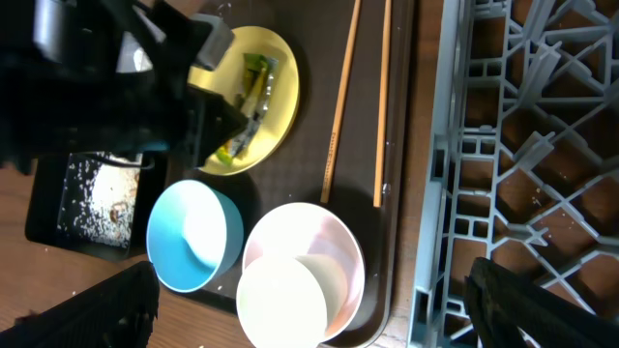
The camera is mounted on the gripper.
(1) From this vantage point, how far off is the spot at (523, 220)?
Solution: 24.6 centimetres or so.
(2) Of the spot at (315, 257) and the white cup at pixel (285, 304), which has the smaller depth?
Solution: Should be the white cup at pixel (285, 304).
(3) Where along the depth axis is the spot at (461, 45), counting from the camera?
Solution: Approximately 22.4 centimetres.
